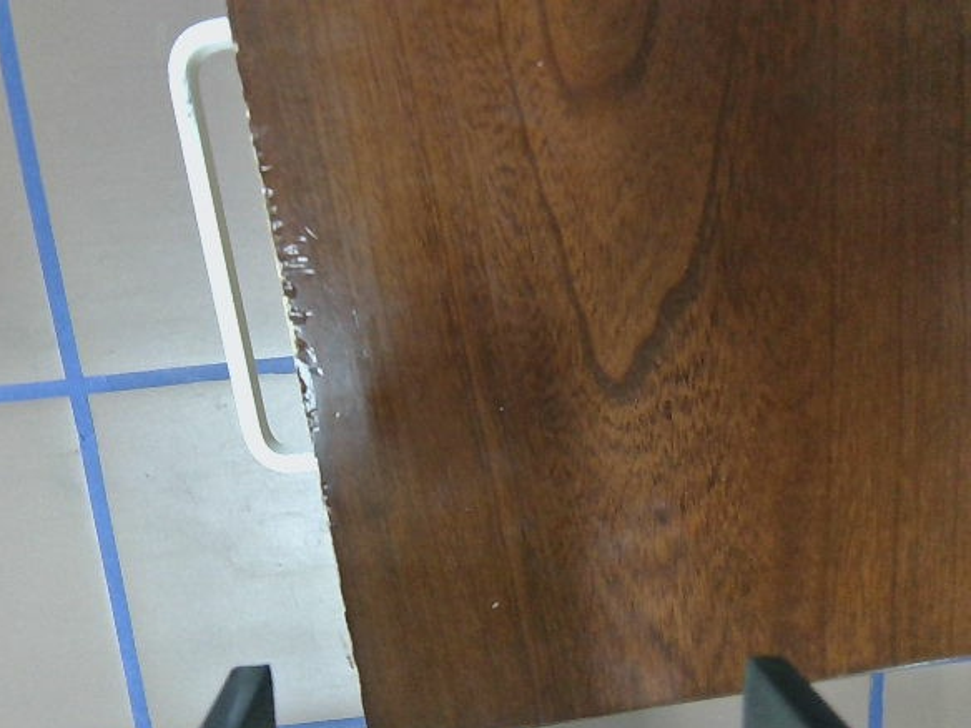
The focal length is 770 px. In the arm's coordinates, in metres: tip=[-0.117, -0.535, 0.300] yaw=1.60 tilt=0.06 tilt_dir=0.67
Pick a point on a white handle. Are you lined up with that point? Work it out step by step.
White handle: pixel (208, 37)
Going straight down, the gripper lands at: (472, 529)
Error right in the image: about -0.088 m
Error up in the image: about 0.169 m
Image right, in the arm's axes = (cos(yaw), sin(yaw)) = (cos(1.60), sin(1.60)) = (-0.029, 1.000)
Image up, in the arm's axes = (-sin(yaw), cos(yaw)) = (-1.000, -0.029)
Move = error right * image right + error up * image up = -0.088 * (-0.029, 1.000) + 0.169 * (-1.000, -0.029) = (-0.166, -0.093) m
New position = tip + move = (-0.117, -0.535) + (-0.166, -0.093) = (-0.283, -0.628) m
Length of the move = sqrt((-0.166)^2 + (-0.093)^2) = 0.190 m
Lined up (within 0.02 m)? 0.190 >= 0.02, so no
